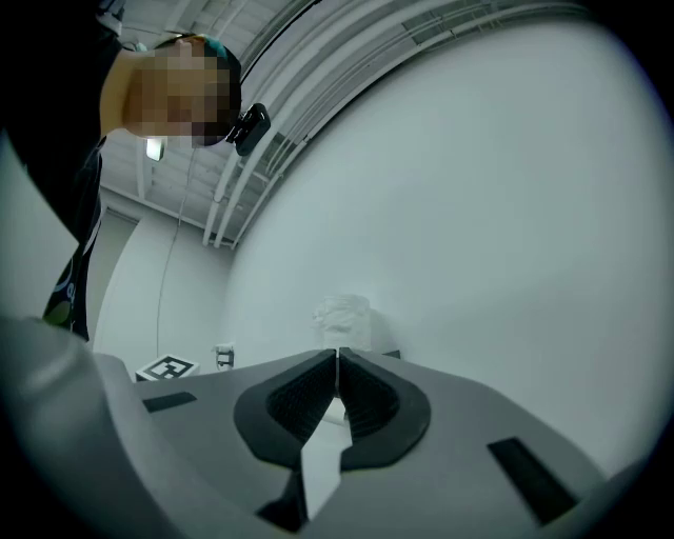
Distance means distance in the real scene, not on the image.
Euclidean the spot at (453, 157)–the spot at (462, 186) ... 98mm
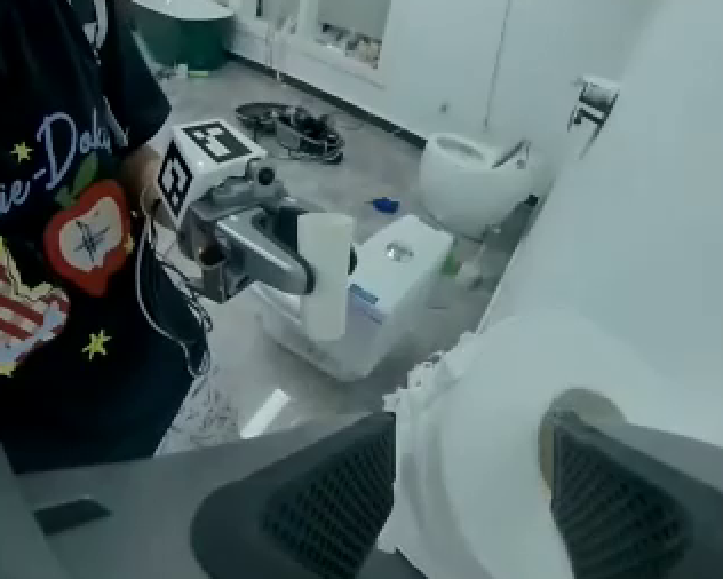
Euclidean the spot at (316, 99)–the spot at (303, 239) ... 2807mm
